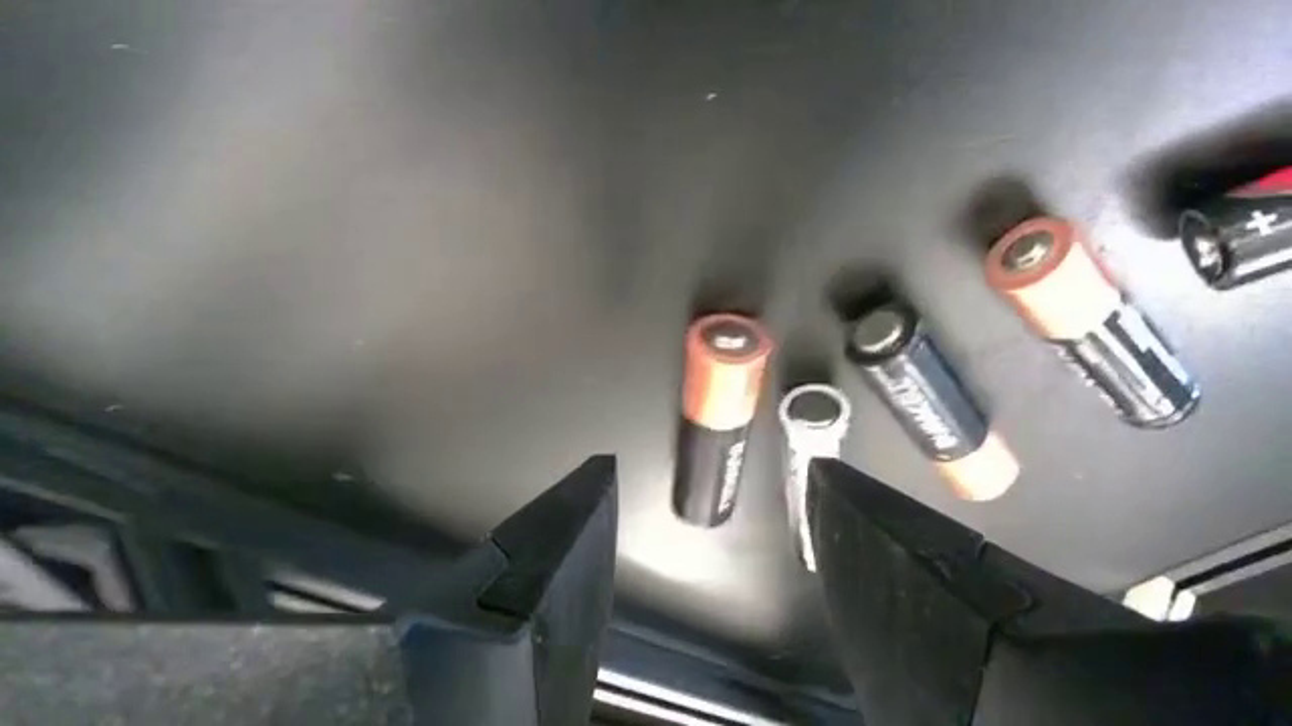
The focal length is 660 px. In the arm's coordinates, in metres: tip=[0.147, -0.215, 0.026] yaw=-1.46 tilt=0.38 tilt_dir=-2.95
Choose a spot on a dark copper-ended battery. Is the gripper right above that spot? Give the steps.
Dark copper-ended battery: at (711, 420)
Where the gripper would land: (702, 402)
Offset right in the picture ≈ 0.002 m
Offset up in the picture ≈ -0.005 m
Picture right, in the arm's axes = (cos(yaw), sin(yaw)) = (cos(-1.46), sin(-1.46)) = (0.111, -0.994)
Picture up, in the arm's axes = (-sin(yaw), cos(yaw)) = (0.994, 0.111)
Move = offset right × picture right + offset up × picture up = 0.002 × (0.111, -0.994) + (-0.005) × (0.994, 0.111) = (-0.005, -0.003) m
Goal = tip + move = (0.147, -0.215) + (-0.005, -0.003) = (0.142, -0.218) m
Length of the move = √((-0.005)² + (-0.003)²) = 0.006 m
Lined up (within 0.02 m)? 0.006 < 0.02, so yes
